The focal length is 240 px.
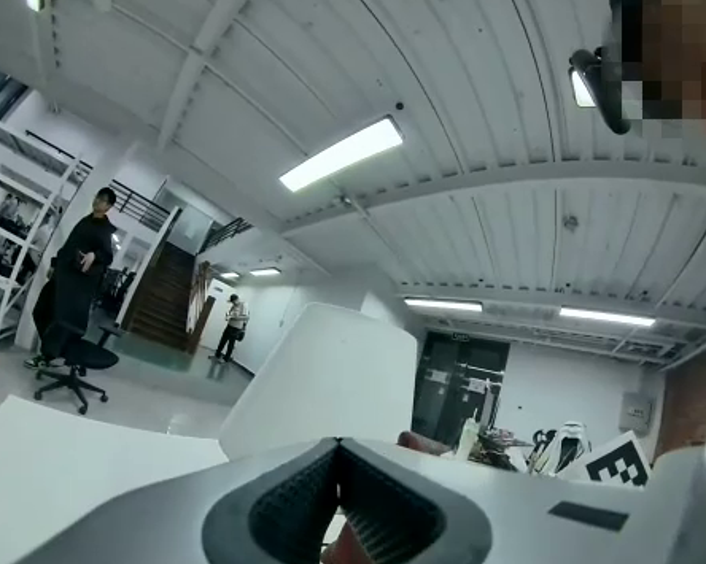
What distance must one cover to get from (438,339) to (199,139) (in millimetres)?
5253

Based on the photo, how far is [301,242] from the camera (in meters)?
4.030

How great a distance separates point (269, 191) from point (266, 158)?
0.599 metres

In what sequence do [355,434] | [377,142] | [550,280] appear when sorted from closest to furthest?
1. [355,434]
2. [377,142]
3. [550,280]

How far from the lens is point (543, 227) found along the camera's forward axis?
2.100 meters

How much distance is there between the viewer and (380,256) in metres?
3.708

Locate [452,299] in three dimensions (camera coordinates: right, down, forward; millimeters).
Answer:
(1437, 226, 3355)

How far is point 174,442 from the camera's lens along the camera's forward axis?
0.415 metres

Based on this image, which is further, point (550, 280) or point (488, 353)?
point (488, 353)

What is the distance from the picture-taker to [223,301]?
4.570m

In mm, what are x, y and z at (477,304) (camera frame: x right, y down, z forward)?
(1713, 267, 3109)

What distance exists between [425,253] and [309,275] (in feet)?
7.850

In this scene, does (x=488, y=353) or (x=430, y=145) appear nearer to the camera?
(x=430, y=145)

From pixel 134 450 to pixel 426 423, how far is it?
4993mm

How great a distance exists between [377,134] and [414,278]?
281.7 centimetres

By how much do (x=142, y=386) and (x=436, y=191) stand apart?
368.8 centimetres

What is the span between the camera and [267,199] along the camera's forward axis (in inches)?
126.79

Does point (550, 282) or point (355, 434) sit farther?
point (550, 282)

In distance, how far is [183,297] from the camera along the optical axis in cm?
426.1

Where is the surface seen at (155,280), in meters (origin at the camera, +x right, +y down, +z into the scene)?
(-3.922, -0.165, 3.927)

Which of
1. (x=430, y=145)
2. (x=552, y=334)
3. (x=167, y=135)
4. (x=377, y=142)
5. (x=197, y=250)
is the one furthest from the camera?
(x=197, y=250)

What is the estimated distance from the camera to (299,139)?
7.124 feet

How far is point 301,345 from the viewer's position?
21.9cm
